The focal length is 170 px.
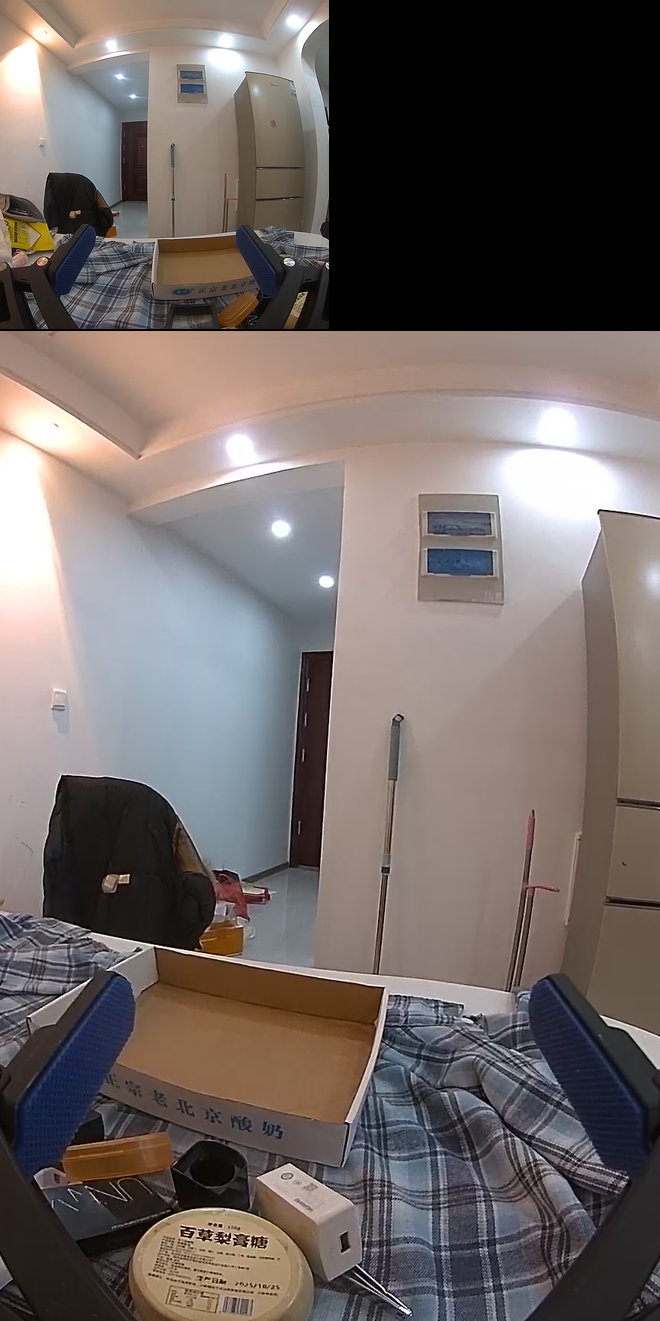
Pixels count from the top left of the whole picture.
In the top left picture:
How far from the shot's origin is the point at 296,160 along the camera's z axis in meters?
1.112

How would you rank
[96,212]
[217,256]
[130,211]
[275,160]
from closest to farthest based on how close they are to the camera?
[217,256] < [275,160] < [96,212] < [130,211]

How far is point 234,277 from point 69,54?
2662mm

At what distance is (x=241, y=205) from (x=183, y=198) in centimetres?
59.9

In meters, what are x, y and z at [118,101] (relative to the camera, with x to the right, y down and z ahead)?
(-1.095, -1.505, 3.727)

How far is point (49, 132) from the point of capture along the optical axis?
1770 mm

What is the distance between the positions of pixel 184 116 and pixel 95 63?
1.519m

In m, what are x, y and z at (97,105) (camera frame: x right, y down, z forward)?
(-1.357, -1.208, 3.117)

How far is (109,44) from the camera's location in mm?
1659

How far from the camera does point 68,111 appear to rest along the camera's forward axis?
215.2 cm

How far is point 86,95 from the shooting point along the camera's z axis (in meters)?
2.656

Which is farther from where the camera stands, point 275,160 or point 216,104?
point 216,104

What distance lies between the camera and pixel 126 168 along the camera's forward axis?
179.15 inches

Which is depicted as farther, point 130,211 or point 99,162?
point 130,211

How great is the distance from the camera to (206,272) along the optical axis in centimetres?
30.2

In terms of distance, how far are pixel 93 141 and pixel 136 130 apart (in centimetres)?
172.6

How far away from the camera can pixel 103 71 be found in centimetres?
232.2
